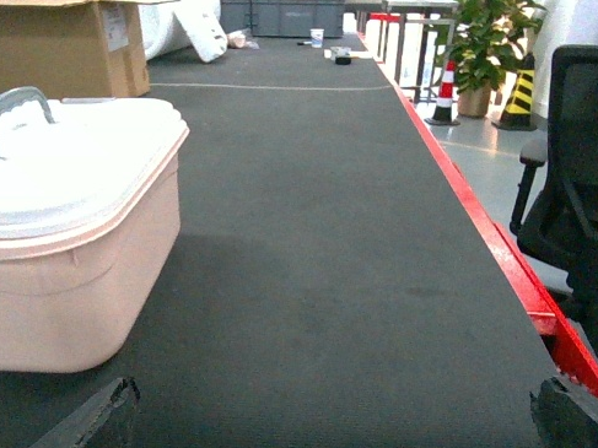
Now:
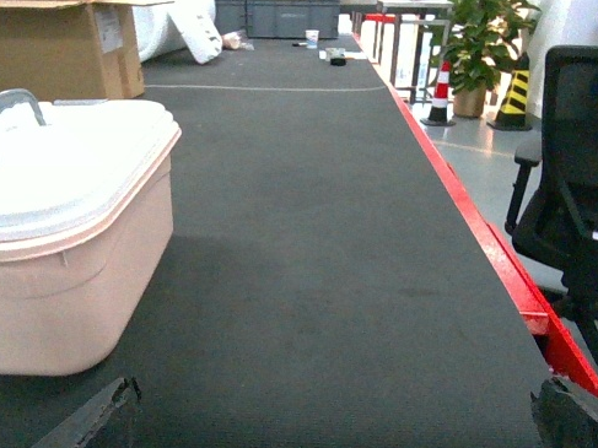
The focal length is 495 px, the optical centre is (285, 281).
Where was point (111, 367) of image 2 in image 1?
[118, 365]
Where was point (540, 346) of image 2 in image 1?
[548, 347]
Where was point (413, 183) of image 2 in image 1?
[419, 182]
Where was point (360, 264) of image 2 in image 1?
[366, 263]
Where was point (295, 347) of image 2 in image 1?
[302, 346]
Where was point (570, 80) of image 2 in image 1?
[576, 80]
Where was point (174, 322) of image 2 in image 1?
[182, 320]
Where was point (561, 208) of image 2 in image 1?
[567, 208]
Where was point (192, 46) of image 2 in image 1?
[197, 44]
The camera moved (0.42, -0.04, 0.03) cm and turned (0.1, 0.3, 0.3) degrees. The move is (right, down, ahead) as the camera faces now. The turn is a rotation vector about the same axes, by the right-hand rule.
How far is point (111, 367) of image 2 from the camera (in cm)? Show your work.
In image 1: (118, 365)
Lens distortion: small
Without the rotation = (118, 365) rotated by (-0.1, -0.3, -0.3) degrees = (116, 367)
Disparity in x = 116 - 111 = 5 px, too small to triangulate
Estimated depth ≈ 43.7 cm
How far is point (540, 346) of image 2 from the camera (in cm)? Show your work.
In image 1: (548, 347)
Lens distortion: small
Without the rotation = (548, 347) rotated by (-0.1, -0.3, -0.3) degrees = (545, 346)
Disparity in x = 545 - 540 = 5 px, too small to triangulate
Estimated depth ≈ 49.8 cm
